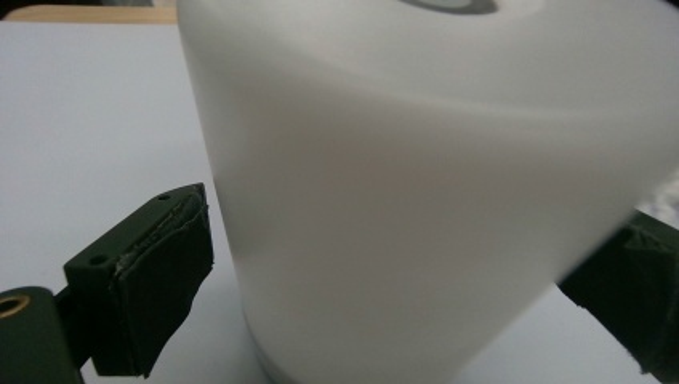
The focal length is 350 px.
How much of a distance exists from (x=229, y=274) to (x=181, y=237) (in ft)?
0.283

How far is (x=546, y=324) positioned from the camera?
6.01 inches

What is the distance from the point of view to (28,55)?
0.255 metres

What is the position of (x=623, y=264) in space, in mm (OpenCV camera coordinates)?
(60, 15, 73)

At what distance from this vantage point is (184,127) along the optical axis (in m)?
0.219

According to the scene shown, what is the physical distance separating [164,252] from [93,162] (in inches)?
6.30

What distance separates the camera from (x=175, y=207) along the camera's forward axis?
7.9cm

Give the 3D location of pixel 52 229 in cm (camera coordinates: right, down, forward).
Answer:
(-13.5, 1.8, 16.2)

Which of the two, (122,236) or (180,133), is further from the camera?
(180,133)

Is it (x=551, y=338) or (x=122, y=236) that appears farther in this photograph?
(x=551, y=338)

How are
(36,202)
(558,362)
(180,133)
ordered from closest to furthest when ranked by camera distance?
(558,362), (36,202), (180,133)

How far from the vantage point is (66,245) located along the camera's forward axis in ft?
0.515

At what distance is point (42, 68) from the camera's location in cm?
24.6

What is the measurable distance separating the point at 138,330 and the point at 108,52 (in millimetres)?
282

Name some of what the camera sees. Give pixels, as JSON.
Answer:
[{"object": "cup", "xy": [417, 199]}]

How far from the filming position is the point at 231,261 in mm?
160

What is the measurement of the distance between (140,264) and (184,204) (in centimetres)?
1.9

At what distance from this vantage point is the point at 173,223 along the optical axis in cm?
7.5
